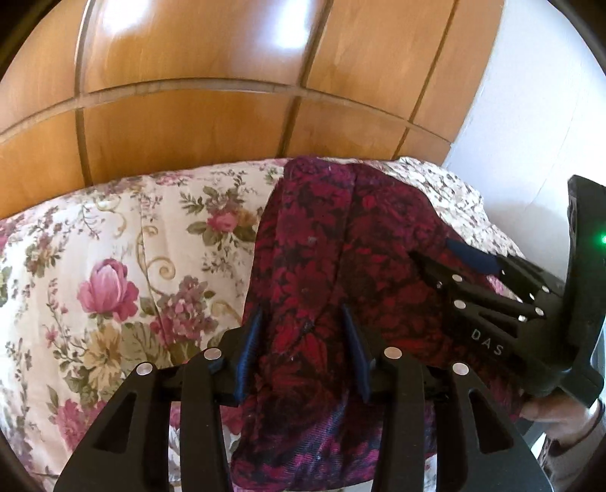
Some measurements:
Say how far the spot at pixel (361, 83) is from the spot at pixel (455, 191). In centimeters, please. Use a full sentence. The Euclidean distance from the spot at pixel (361, 83) to the spot at pixel (455, 191) measures 39.9 centimeters.
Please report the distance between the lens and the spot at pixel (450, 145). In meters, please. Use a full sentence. The spot at pixel (450, 145) is at a depth of 0.743 meters.
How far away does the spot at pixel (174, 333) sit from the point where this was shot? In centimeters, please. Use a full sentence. The camera sees the spot at pixel (174, 333) at a depth of 15.0 centimeters.
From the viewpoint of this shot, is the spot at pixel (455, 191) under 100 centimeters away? yes
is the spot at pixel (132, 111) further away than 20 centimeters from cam yes
